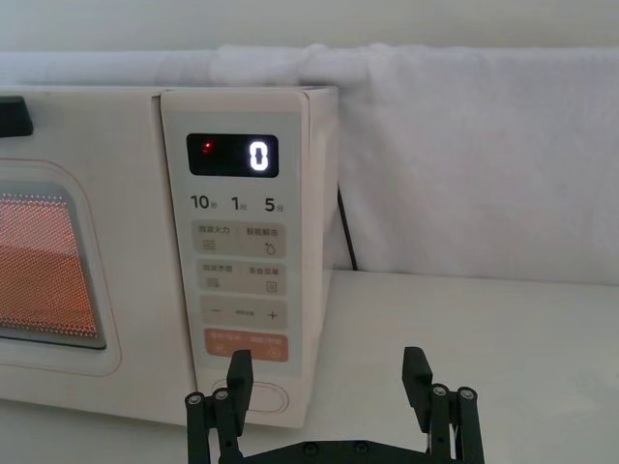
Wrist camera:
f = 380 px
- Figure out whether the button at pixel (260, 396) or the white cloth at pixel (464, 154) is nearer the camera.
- the button
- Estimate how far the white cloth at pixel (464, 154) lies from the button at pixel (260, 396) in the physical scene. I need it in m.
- 0.373 meters
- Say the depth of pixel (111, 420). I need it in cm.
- 30.9 centimeters
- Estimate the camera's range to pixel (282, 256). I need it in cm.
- 23.3 centimeters
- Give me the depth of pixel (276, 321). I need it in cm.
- 25.1 centimeters
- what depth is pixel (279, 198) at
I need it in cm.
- 21.9 centimeters
